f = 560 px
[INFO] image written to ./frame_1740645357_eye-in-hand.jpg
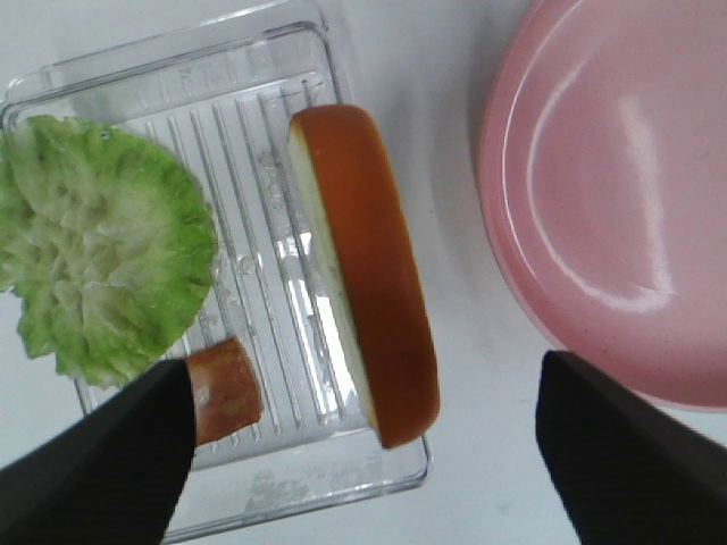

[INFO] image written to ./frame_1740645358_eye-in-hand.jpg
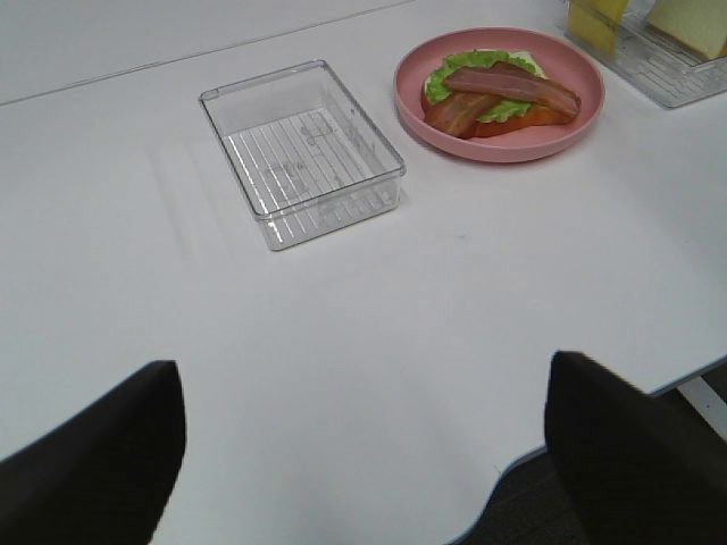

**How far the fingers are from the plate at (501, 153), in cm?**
43

